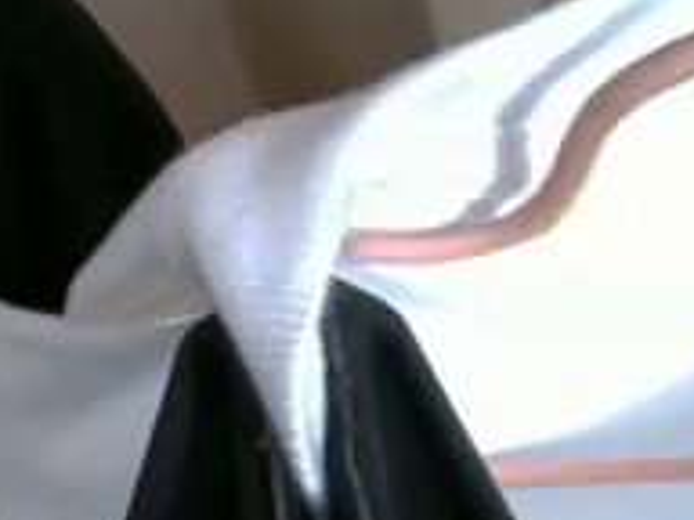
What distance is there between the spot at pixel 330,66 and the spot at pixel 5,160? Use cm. ~32.5 cm.
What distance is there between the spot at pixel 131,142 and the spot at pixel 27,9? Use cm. ~9.1 cm.
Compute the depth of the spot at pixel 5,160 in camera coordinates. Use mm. ~476 mm.
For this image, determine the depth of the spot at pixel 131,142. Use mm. ~556 mm.
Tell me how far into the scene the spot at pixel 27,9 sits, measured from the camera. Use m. ~0.486 m.
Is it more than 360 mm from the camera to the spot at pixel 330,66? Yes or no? Yes.
